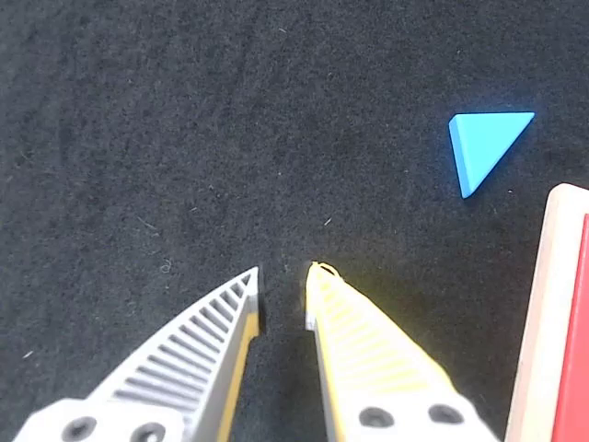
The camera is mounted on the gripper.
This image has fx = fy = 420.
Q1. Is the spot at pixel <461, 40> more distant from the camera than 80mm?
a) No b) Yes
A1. b)

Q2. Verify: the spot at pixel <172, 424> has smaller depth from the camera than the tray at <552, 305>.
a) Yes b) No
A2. a)

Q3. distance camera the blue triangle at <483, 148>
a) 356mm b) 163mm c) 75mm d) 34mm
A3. b)

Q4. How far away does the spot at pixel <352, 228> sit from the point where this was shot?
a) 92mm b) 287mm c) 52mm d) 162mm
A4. d)

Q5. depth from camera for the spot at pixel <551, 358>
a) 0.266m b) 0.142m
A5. b)

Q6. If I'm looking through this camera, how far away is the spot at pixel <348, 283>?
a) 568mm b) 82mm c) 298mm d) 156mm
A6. d)

